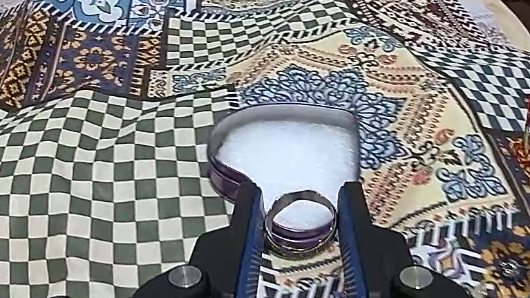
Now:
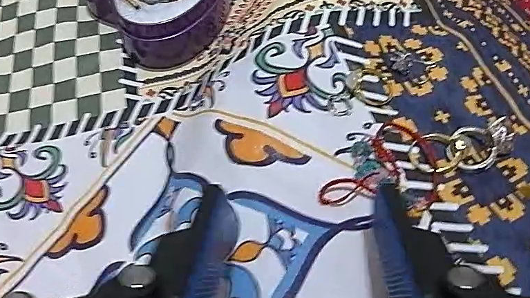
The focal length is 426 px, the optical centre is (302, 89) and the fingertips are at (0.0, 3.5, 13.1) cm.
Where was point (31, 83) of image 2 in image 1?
[160, 258]
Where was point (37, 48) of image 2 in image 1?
[162, 220]
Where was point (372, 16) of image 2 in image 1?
[485, 223]
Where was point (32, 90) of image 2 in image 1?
[163, 266]
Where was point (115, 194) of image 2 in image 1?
out of view
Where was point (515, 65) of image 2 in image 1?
out of view
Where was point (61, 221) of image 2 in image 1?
out of view
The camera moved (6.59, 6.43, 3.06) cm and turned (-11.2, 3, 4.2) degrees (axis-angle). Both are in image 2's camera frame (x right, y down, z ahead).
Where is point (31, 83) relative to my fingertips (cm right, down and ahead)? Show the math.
Match in image 1: (160, 258)
Lens distortion: too large to triangulate
Depth by eye ≈ 20.8 cm
Right of the camera ≈ -15.6 cm
Down from the camera ≈ -0.4 cm
From the fingertips = (right, down, depth) - fingertips = (-15.6, -0.4, 20.8) - (0.0, 3.5, 13.1) = (-15.6, -3.9, 7.7) cm
Would the fingertips close on that exact spot? no
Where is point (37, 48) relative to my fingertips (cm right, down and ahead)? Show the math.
Match in image 1: (162, 220)
Lens distortion: too large to triangulate
Depth by eye ≈ 22.1 cm
Right of the camera ≈ -16.1 cm
Down from the camera ≈ -2.5 cm
From the fingertips = (right, down, depth) - fingertips = (-16.1, -2.5, 22.1) - (0.0, 3.5, 13.1) = (-16.1, -6.0, 9.0) cm
Would the fingertips close on that exact spot? no
